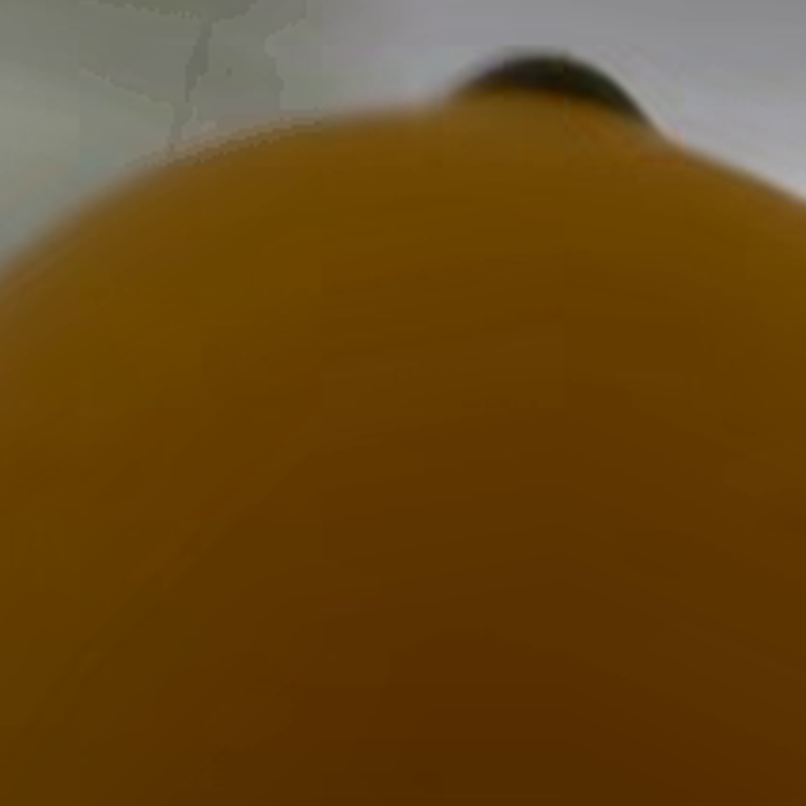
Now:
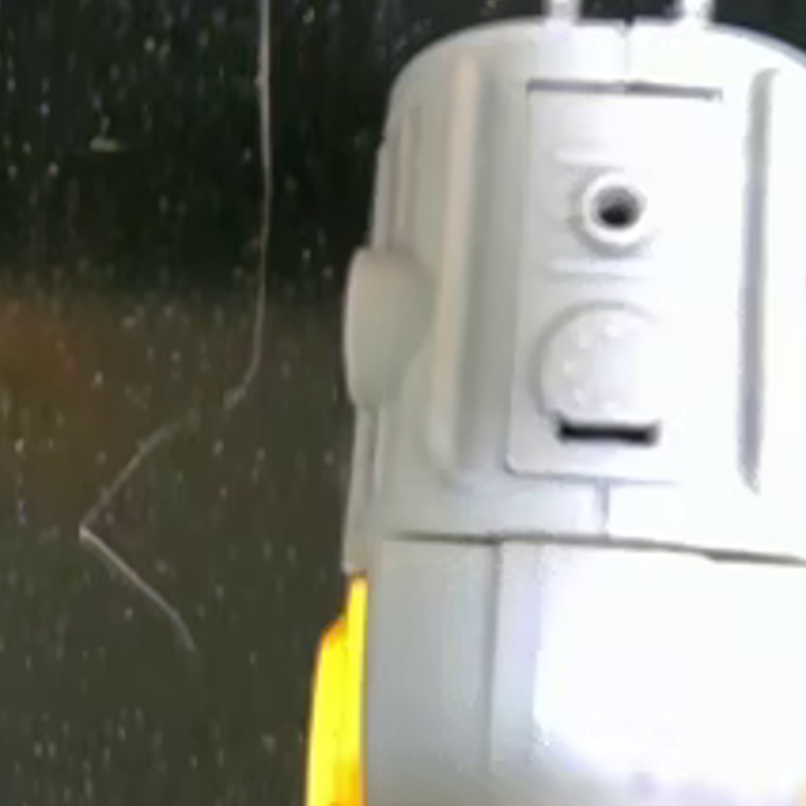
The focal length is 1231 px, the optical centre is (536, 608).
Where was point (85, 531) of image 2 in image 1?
out of view
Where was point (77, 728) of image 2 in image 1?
out of view
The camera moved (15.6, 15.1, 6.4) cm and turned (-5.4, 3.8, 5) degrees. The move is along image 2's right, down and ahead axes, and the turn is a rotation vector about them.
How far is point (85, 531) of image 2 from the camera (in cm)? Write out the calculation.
Match in image 1: out of view, so can't triangulate
Estimated depth ~ 17.5 cm
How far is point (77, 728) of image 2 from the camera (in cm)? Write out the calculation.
Match in image 1: out of view, so can't triangulate
Estimated depth ~ 16.9 cm
